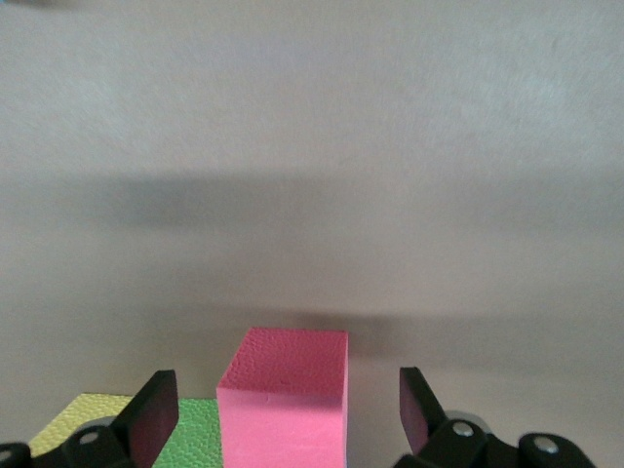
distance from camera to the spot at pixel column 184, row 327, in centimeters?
23.6
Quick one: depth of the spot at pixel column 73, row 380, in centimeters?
25.3
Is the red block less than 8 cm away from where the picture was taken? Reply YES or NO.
NO
